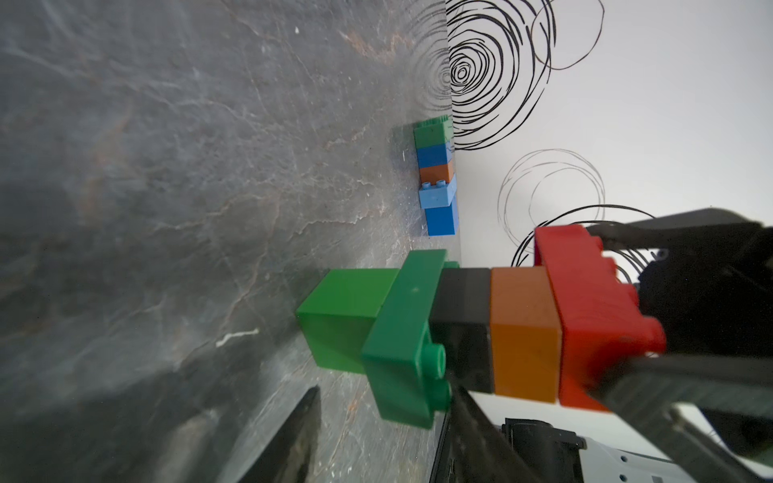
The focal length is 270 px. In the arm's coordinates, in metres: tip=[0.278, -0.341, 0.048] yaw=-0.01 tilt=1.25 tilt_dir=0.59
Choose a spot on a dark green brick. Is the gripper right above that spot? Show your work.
Dark green brick: at (401, 334)
Spot straight below the gripper: (384, 397)
Error right in the image ≈ -0.006 m (measured parallel to the ground, though from here the point appears right of the landing spot)
Error up in the image ≈ 0.023 m
Image right, in the arm's axes = (cos(yaw), sin(yaw)) = (cos(-0.01), sin(-0.01)) = (1.000, -0.010)
Image up, in the arm's axes = (-sin(yaw), cos(yaw)) = (0.010, 1.000)
Move = error right · image right + error up · image up = -0.006 · (1.000, -0.010) + 0.023 · (0.010, 1.000) = (-0.006, 0.023) m
Goal = tip + move = (0.278, -0.341) + (-0.006, 0.023) = (0.272, -0.318) m
Distance to move = √((-0.006)² + 0.023²) = 0.024 m
Lined up (within 0.02 m)? 0.024 ≥ 0.02, so no
